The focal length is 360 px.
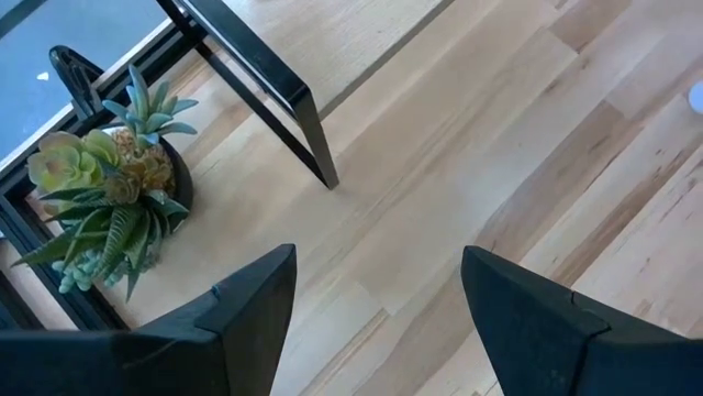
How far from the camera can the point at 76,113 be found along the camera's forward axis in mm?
322

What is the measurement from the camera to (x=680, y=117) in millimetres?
319

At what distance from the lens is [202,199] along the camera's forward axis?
0.329 meters

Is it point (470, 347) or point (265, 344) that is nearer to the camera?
point (265, 344)

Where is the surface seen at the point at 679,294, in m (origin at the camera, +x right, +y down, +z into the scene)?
(0.273, 0.078, 0.295)

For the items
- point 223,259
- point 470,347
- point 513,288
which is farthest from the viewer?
point 223,259

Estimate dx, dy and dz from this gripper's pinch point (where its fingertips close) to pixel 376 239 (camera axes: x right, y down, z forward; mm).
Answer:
(10, 15, 206)

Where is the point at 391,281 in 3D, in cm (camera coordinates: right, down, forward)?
(3.3, 6.9, 31.0)

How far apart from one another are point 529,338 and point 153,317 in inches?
13.05

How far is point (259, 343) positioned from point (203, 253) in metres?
0.273

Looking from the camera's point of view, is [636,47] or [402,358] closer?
[402,358]

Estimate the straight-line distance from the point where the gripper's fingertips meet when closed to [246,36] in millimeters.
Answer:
114

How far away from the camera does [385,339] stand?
0.993 feet

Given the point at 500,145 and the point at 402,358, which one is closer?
the point at 402,358

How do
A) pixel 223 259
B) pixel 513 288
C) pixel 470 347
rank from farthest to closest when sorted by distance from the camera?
pixel 223 259
pixel 470 347
pixel 513 288

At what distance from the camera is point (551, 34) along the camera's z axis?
339mm

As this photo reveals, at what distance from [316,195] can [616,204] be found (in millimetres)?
265

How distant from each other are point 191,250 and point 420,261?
0.206 metres

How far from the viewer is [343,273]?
313 millimetres

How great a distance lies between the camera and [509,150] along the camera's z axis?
1.057ft

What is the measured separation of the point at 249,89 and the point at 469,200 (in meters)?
0.231

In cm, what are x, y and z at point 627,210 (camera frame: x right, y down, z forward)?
(24.0, 0.8, 30.8)

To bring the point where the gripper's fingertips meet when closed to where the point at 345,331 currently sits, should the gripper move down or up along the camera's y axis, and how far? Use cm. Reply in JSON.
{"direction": "down", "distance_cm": 9.3}

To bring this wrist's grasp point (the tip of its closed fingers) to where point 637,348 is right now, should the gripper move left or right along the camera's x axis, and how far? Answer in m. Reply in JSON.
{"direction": "right", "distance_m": 0.030}

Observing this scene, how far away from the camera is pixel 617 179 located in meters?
0.313

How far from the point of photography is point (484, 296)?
0.092 metres

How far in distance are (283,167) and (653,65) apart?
0.357 meters
